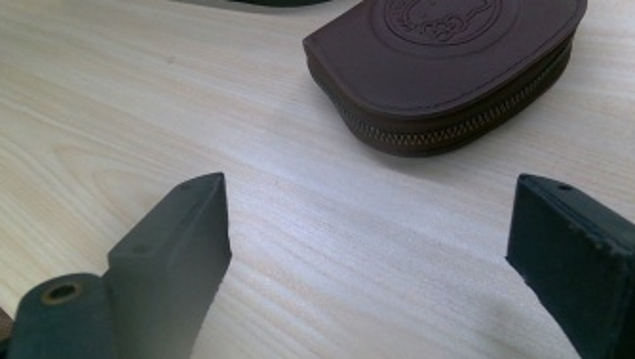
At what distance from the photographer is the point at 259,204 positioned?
0.584 feet

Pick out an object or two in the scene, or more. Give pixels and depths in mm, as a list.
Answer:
- brown zip pouch [447, 35]: 161 mm

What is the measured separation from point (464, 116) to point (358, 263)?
0.215ft

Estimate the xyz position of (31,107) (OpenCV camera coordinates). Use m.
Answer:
(-0.184, -0.047, 0.270)

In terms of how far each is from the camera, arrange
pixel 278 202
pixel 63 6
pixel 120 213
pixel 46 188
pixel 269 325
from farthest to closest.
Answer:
pixel 63 6
pixel 46 188
pixel 120 213
pixel 278 202
pixel 269 325

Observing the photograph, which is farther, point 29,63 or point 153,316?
point 29,63

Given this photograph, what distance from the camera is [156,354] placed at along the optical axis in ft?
0.24

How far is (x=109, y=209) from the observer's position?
0.20 m

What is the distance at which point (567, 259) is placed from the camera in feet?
0.25

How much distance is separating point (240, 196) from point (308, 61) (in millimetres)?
68

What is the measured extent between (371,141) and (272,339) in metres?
0.08

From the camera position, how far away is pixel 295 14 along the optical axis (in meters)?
0.24

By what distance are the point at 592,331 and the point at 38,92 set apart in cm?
32.2

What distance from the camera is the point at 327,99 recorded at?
7.81 inches

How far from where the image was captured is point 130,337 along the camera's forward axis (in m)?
0.07

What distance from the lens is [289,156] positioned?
0.613 ft

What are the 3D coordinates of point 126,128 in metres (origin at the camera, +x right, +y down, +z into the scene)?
(-0.105, -0.028, 0.230)

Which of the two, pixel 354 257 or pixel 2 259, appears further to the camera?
pixel 2 259
